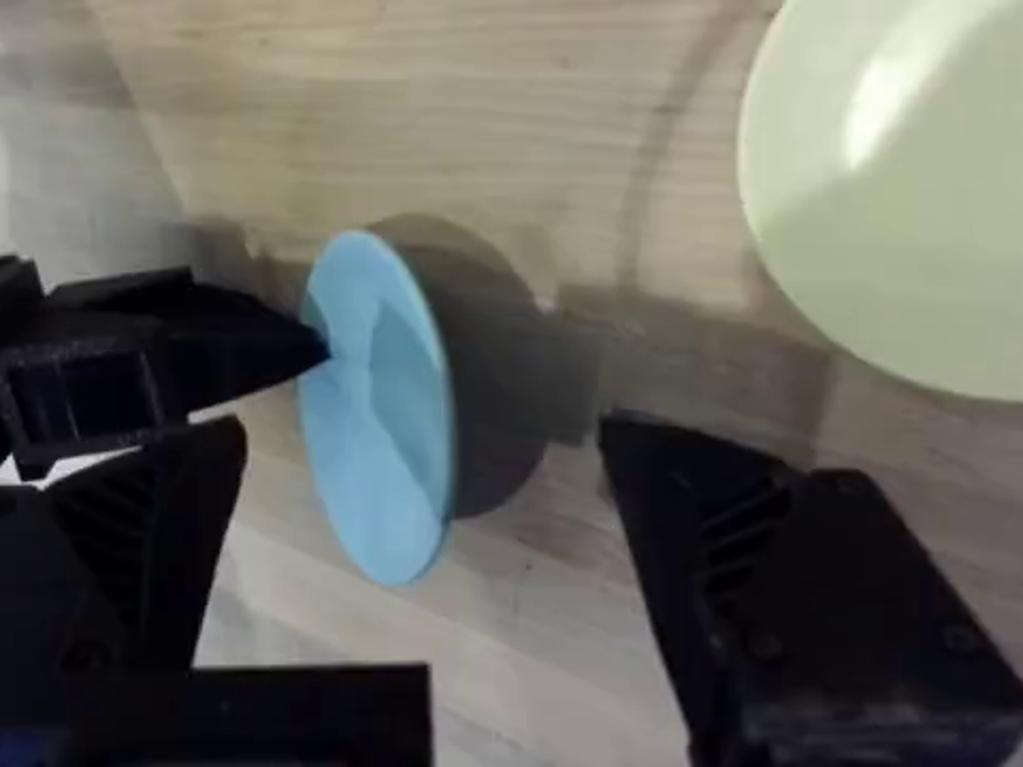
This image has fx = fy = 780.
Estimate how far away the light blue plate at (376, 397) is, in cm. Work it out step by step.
Real span ≈ 11.0 cm
Edges: (355, 234), (398, 583)
Span in the image = √((398 - 355)² + (583 - 234)²) = 352 px
Depth = focal length × real span / span in the image = 780 × 11.0 / 352 = 24.4 cm
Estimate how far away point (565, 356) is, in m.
0.240
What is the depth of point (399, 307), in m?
0.229
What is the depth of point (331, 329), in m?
0.275
